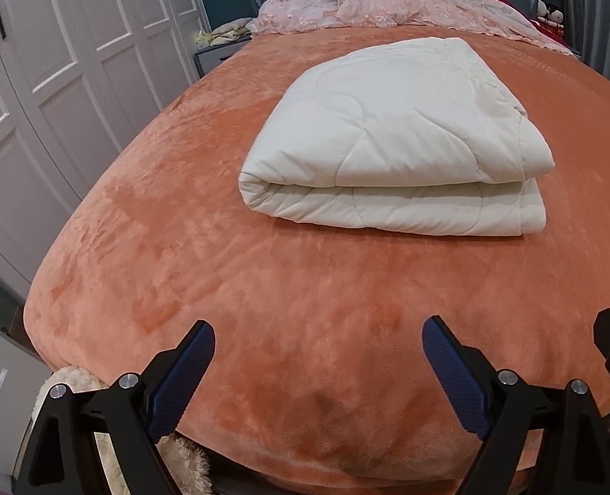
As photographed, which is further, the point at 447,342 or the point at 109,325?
the point at 109,325

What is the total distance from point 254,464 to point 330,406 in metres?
0.081

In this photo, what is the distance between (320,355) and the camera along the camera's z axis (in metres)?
0.186

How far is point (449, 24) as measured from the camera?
922mm

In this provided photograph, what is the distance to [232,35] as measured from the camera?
1397 millimetres

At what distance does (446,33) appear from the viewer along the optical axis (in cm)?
82.2

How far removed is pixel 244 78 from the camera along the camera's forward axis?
63.5cm

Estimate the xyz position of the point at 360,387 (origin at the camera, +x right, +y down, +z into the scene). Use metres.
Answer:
(0.035, 0.091, 0.167)

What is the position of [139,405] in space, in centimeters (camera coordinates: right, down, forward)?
(-4.8, 4.6, 6.3)

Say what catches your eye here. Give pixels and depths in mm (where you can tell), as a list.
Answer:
- cream quilt [400,143]: 186 mm
- orange bedspread [363,301]: 207 mm
- wardrobe [39,78]

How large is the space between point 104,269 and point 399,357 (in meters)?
0.310

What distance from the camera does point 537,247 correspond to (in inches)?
7.75

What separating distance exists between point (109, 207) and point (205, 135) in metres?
0.198

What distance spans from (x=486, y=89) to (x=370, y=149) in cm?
12.8

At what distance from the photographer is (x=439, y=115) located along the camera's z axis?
17.8cm

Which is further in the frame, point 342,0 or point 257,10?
point 257,10

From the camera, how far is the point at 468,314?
18.2 cm

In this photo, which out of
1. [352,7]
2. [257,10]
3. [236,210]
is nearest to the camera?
[236,210]
